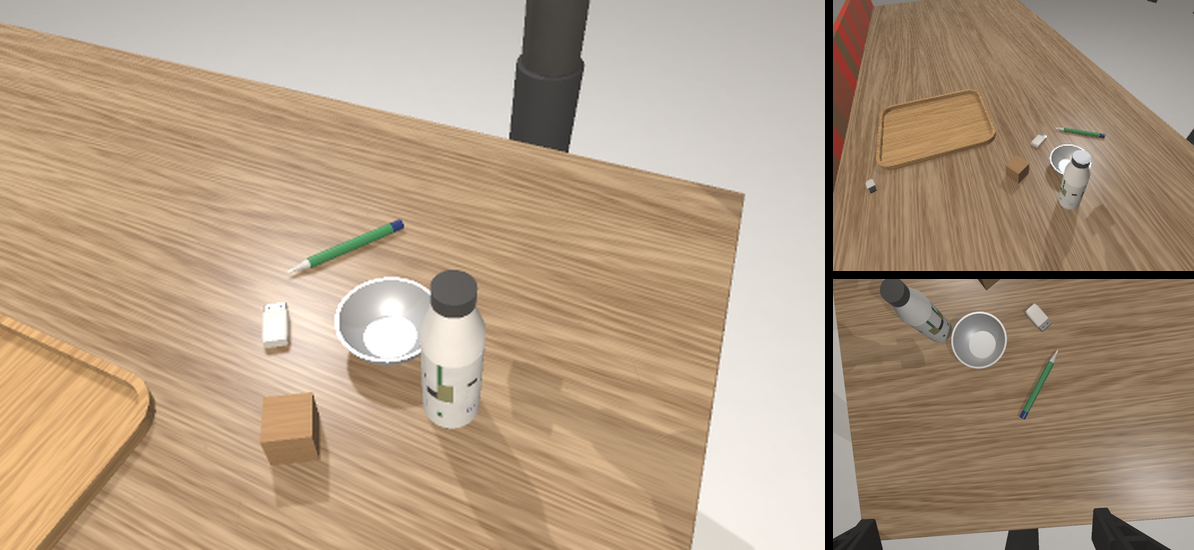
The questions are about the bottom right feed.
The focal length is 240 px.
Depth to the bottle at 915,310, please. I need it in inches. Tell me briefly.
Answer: Close to 12.2 in.
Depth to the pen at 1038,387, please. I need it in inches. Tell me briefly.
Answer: Close to 15.7 in.
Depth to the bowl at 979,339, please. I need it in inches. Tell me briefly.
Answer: Close to 16.2 in.
